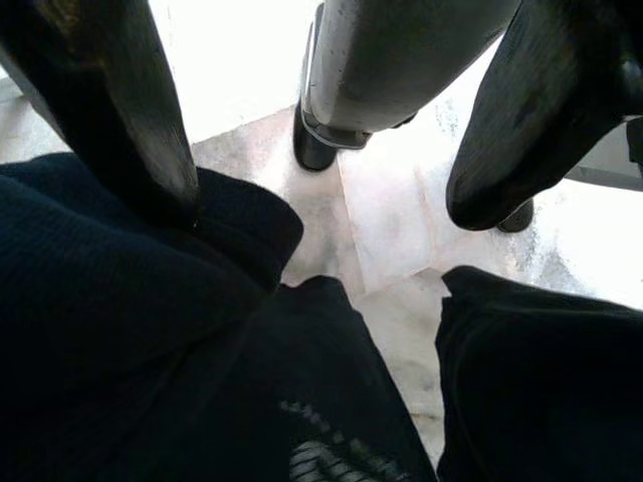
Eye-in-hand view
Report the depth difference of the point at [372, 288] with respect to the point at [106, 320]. I'd say 53.3 centimeters.
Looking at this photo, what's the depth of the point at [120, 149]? The depth is 6.7 centimeters.
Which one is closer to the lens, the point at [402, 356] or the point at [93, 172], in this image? That would be the point at [93, 172].
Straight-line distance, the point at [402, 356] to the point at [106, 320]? 58.0 centimeters or so.
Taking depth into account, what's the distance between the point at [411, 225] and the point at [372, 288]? Looks like 11.3 centimeters.
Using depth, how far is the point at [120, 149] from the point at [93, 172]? The distance is about 0.9 centimeters.
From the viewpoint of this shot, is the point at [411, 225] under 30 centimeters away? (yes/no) No
